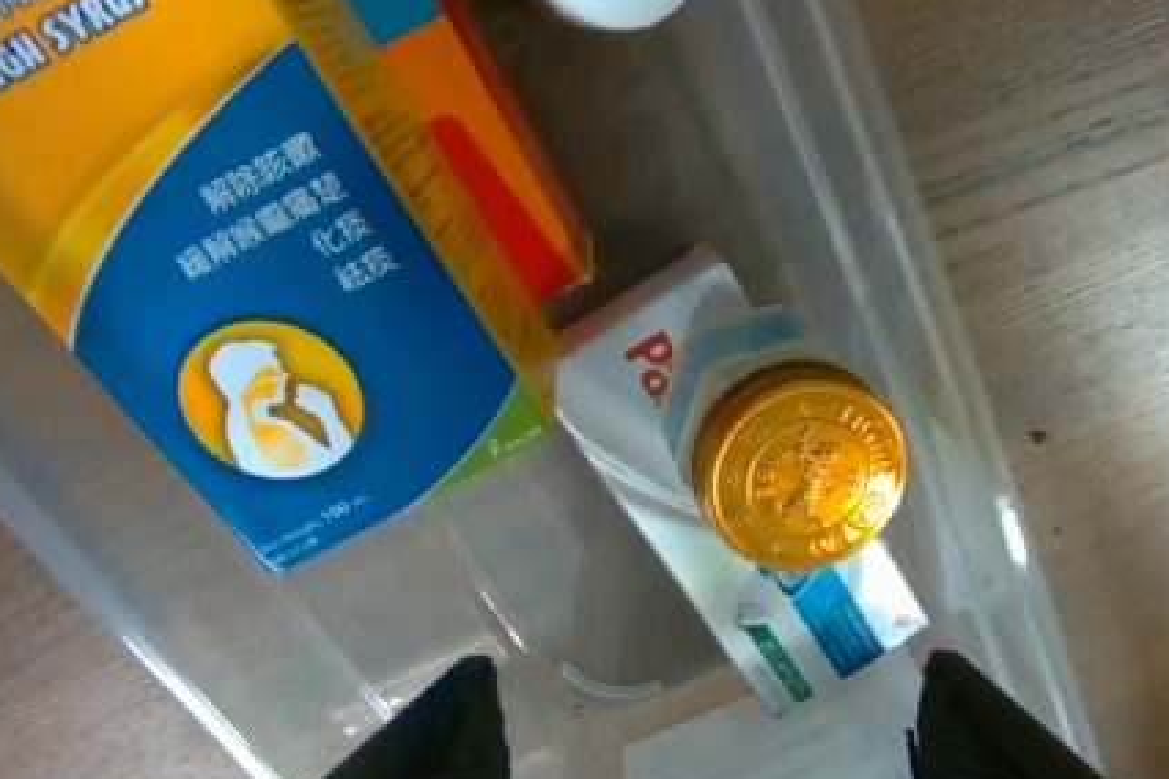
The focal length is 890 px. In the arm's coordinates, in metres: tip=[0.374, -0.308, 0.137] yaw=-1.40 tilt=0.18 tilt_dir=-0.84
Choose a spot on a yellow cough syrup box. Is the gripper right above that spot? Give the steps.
Yellow cough syrup box: pixel (116, 78)
Where the gripper would land: (635, 355)
Error right in the image ≈ -0.071 m
Error up in the image ≈ 0.062 m
Image right, in the arm's axes = (cos(yaw), sin(yaw)) = (cos(-1.40), sin(-1.40)) = (0.170, -0.985)
Image up, in the arm's axes = (-sin(yaw), cos(yaw)) = (0.985, 0.170)
Move = error right · image right + error up · image up = -0.071 · (0.170, -0.985) + 0.062 · (0.985, 0.170) = (0.049, 0.080) m
Goal = tip + move = (0.374, -0.308) + (0.049, 0.080) = (0.423, -0.228) m
Length of the move = √(0.049² + 0.080²) = 0.094 m
Lined up (within 0.02 m)? 0.094 ≥ 0.02, so no
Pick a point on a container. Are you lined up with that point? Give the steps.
Container: pixel (712, 122)
Where the gripper would land: (635, 355)
Error right in the image ≈ 0.021 m
Error up in the image ≈ 0.049 m
Image right, in the arm's axes = (cos(yaw), sin(yaw)) = (cos(-1.40), sin(-1.40)) = (0.170, -0.985)
Image up, in the arm's axes = (-sin(yaw), cos(yaw)) = (0.985, 0.170)
Move = error right · image right + error up · image up = 0.021 · (0.170, -0.985) + 0.049 · (0.985, 0.170) = (0.052, -0.012) m
Goal = tip + move = (0.374, -0.308) + (0.052, -0.012) = (0.426, -0.320) m
Length of the move = √(0.052² + (-0.012)²) = 0.053 m
Lined up (within 0.02 m)? 0.053 ≥ 0.02, so no
